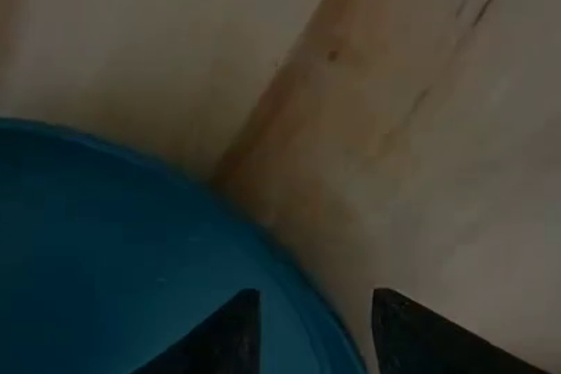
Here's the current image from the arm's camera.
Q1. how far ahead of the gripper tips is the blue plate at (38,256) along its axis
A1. 42 mm ahead.

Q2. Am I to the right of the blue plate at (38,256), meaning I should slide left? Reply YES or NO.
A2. YES

